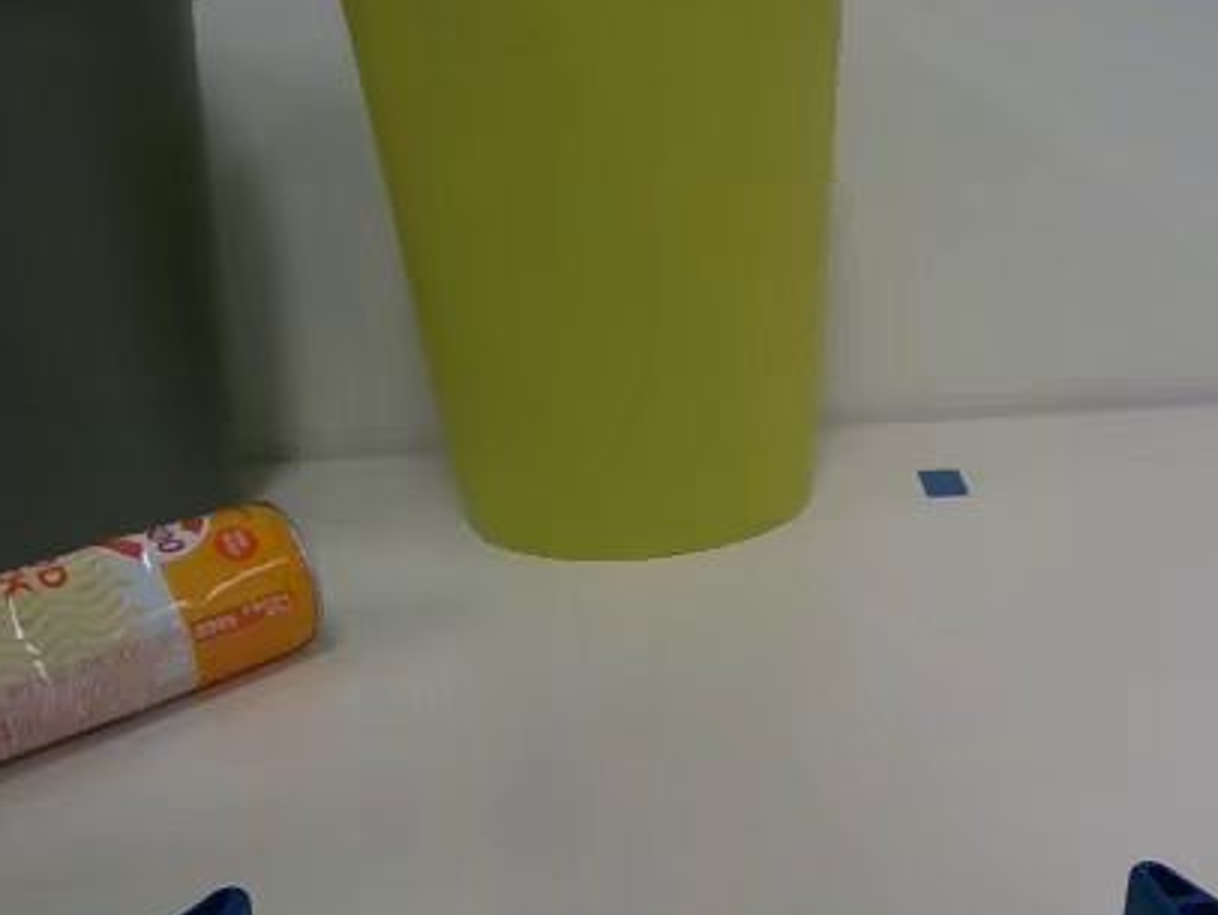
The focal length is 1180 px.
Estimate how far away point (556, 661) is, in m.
0.392
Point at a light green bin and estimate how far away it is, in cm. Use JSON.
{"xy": [598, 223], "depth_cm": 41.2}
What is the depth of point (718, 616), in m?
0.417
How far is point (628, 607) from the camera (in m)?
0.431
